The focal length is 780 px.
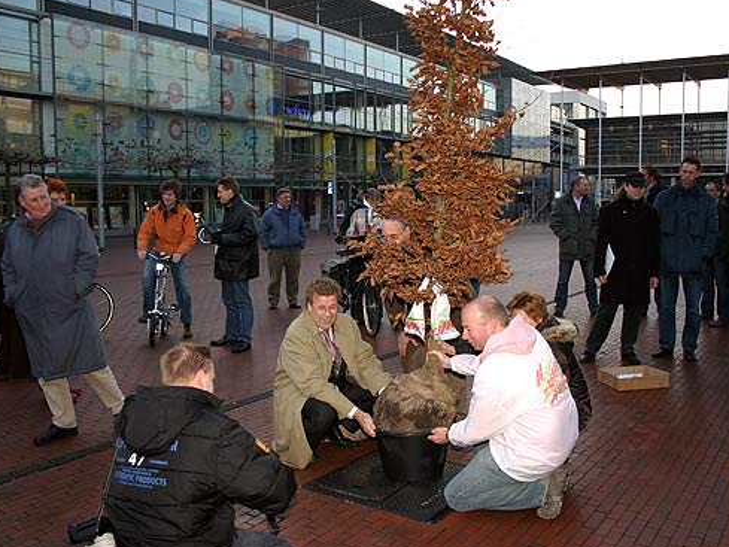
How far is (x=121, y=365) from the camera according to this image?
8422mm

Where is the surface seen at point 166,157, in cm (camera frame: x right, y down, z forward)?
(-877, -514, 3475)

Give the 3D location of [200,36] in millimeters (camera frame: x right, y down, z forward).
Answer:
(-7986, -11549, 38307)

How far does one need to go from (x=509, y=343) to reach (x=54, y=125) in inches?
1220

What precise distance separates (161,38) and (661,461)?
34.6 meters

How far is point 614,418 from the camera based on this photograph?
6.32m

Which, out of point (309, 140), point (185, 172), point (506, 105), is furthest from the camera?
point (506, 105)

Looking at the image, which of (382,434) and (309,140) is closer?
(382,434)

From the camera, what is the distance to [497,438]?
4.25m

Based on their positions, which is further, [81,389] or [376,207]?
[81,389]

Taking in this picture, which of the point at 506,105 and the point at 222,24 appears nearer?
the point at 222,24

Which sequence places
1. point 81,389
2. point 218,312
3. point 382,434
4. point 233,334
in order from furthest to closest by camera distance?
point 218,312 > point 233,334 > point 81,389 > point 382,434

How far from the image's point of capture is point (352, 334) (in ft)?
17.7

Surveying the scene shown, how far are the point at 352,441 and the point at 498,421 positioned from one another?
1.76m

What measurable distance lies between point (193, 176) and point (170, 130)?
8.12 ft

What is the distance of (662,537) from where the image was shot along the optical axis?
408cm

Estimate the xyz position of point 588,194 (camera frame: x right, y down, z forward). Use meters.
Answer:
(3.33, -1.18, 11.56)

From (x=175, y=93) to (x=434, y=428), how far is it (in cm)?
3403

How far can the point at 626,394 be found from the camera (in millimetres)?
7064

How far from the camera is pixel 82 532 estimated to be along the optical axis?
2959 millimetres

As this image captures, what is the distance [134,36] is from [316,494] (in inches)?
1300

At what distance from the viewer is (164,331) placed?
32.7 ft

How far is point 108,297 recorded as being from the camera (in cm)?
1083
